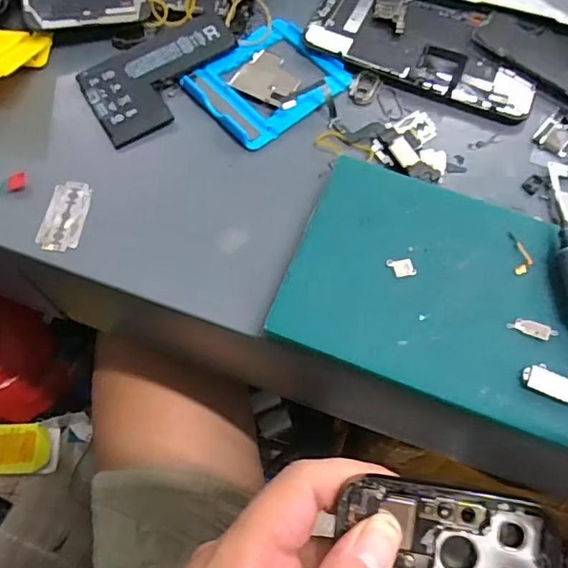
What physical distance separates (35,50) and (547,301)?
318 millimetres

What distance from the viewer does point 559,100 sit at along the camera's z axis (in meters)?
0.319

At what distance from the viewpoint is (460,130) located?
312 millimetres

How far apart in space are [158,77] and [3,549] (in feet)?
2.871

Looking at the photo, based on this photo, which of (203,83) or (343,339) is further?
(203,83)

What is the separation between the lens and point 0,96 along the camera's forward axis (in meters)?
0.316

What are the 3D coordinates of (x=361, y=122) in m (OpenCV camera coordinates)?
(0.046, -0.095, 0.310)

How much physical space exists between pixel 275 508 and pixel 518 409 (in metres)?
0.116

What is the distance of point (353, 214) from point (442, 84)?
112 mm

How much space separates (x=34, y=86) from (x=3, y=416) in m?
0.704

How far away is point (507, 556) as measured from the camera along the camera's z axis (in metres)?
0.189

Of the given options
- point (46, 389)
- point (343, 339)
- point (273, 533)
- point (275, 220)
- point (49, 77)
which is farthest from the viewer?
point (46, 389)

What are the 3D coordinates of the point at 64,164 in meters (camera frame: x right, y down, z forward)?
(-0.124, -0.067, 0.297)

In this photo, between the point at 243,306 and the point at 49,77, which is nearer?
the point at 243,306

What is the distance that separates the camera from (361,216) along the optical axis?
0.268 metres

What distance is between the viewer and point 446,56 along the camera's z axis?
1.010 feet

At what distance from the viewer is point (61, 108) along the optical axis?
31.1 centimetres

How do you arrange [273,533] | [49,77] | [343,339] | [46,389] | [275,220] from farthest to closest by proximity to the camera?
[46,389] > [49,77] > [275,220] > [343,339] > [273,533]

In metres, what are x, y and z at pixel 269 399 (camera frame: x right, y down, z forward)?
(-0.019, 0.151, 0.687)

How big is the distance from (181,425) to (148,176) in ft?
0.813

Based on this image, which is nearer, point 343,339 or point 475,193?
point 343,339

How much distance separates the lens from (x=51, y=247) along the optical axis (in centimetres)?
27.5

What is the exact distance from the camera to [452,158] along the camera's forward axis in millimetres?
303
